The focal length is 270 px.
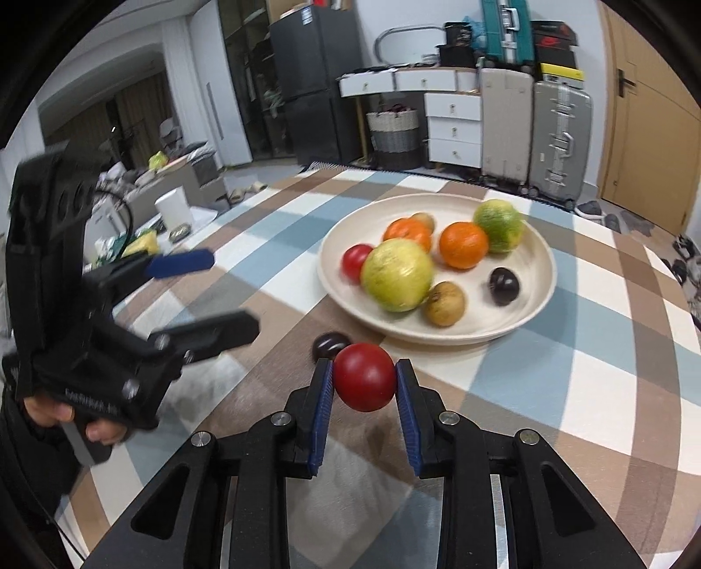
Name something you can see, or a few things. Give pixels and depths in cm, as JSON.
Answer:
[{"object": "red tomato", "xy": [364, 377], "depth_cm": 11.1}]

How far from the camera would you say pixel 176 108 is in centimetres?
218.3

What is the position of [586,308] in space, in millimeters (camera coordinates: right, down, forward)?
(198, 5, 178)

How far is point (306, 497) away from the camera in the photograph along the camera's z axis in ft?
0.386

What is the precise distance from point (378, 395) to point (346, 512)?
0.239 feet

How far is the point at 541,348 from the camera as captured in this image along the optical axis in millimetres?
163

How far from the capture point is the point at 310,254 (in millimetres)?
283

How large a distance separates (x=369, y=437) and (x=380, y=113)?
2.037 m

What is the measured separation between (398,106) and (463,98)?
55.0 cm

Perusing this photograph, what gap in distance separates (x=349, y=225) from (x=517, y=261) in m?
0.173

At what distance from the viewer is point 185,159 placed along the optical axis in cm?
102.3

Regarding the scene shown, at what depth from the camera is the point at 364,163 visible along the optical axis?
198.6 cm

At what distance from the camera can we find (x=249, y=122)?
2344 mm

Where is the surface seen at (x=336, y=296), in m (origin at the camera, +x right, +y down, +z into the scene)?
(-0.019, -0.004, 0.187)

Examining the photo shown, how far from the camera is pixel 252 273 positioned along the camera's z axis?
27.3 centimetres

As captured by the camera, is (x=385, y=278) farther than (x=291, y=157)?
No

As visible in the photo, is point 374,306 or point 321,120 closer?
point 374,306

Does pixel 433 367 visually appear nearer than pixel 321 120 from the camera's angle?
Yes
